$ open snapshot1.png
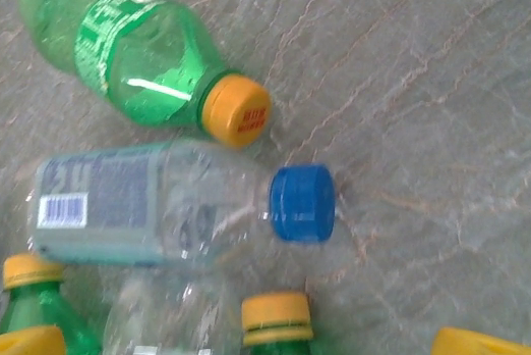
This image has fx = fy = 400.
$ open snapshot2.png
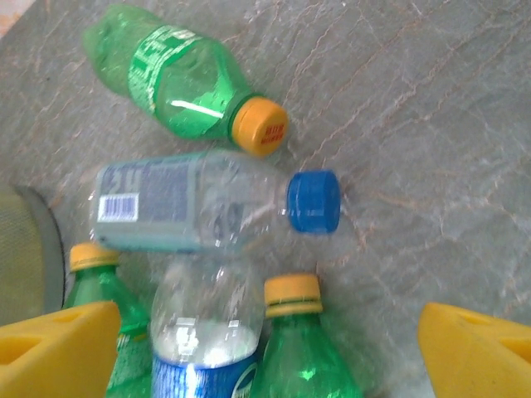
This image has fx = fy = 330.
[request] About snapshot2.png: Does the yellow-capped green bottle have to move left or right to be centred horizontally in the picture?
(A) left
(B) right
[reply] B
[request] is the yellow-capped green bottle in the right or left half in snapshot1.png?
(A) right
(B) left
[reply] B
